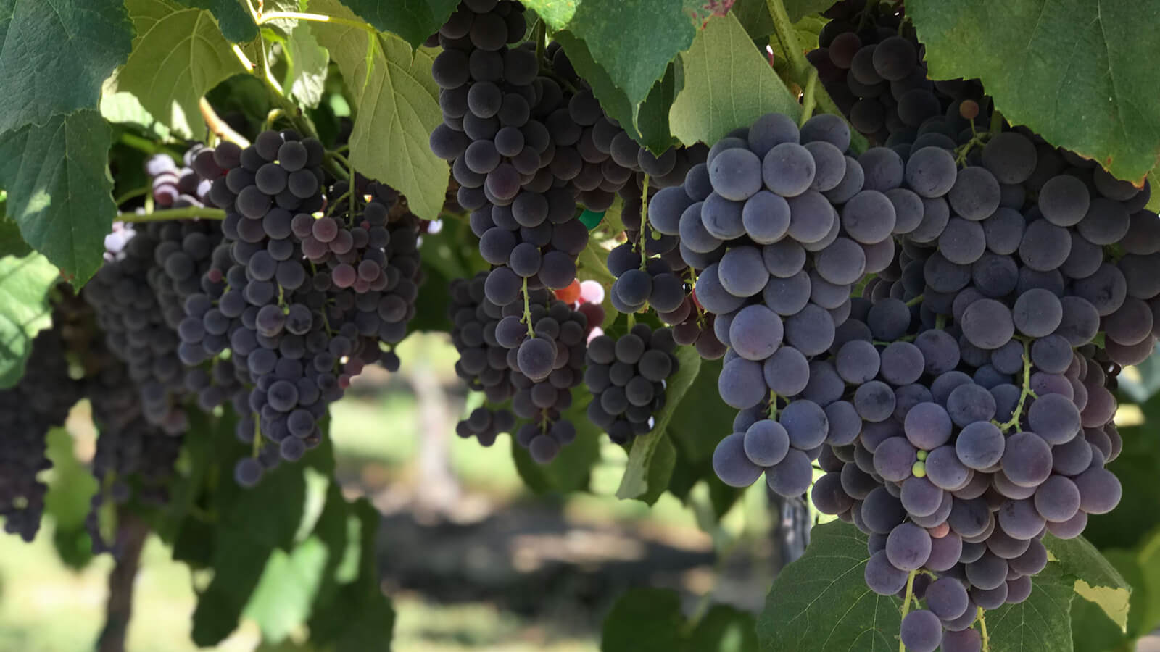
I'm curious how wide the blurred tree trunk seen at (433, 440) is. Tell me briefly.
Maybe 9.5 cm.
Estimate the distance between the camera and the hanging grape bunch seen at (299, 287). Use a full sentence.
The hanging grape bunch seen at (299, 287) sits about 74.1 cm away.
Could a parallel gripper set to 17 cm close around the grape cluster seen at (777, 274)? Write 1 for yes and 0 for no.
1
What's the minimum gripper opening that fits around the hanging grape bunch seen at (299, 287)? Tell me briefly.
About 10.5 cm, judging by the image.
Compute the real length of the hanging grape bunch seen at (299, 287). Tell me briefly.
About 15.9 cm.
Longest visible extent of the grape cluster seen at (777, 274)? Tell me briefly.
I'd put the grape cluster seen at (777, 274) at 12.4 cm.
